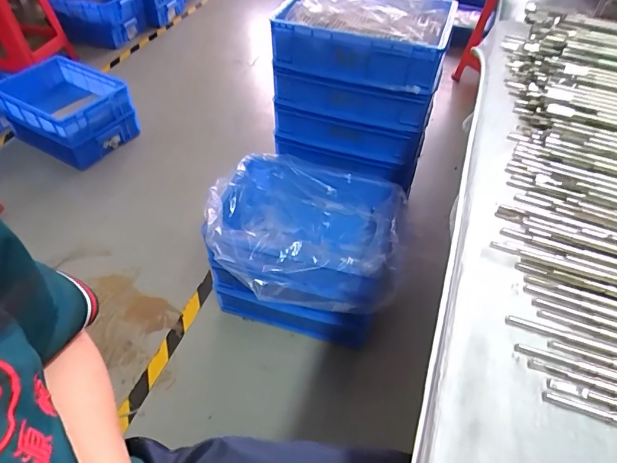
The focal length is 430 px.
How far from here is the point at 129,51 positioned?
217.9 centimetres

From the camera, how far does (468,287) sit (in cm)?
32.6

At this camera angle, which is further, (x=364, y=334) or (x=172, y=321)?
(x=172, y=321)

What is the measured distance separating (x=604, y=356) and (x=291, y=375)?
0.844m

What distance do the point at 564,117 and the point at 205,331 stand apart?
0.919 m

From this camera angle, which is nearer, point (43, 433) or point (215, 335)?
point (43, 433)

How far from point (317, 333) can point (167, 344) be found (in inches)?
15.08

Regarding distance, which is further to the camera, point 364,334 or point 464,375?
point 364,334

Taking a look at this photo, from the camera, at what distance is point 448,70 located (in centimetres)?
175.1

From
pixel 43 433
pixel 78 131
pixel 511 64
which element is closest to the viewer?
pixel 43 433

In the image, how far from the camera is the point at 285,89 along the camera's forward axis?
1.105 metres

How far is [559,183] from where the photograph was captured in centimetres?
38.5

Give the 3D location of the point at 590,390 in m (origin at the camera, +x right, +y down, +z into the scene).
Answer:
(0.180, 0.102, 0.276)

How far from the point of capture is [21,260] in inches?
9.84

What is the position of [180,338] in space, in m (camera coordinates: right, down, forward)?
(-0.325, 0.274, 1.102)

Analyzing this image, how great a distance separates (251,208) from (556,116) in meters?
0.793

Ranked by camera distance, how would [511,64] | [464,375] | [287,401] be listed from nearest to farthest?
1. [464,375]
2. [511,64]
3. [287,401]

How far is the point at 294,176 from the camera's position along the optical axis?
1.122m

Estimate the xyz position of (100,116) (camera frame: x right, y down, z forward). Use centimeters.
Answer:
(-73.3, -40.6, 152.2)

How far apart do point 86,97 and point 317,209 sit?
1114 millimetres

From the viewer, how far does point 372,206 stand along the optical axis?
1094mm

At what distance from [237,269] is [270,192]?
365 mm

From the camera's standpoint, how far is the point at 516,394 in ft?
0.909
